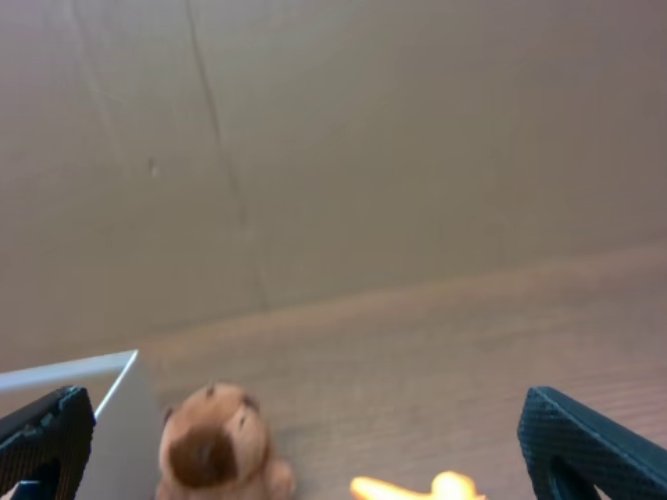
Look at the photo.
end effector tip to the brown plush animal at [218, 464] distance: 0.208 m
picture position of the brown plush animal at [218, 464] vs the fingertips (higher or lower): lower
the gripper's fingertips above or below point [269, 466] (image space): above
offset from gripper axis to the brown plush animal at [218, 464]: left: 0.050 m / down: 0.161 m
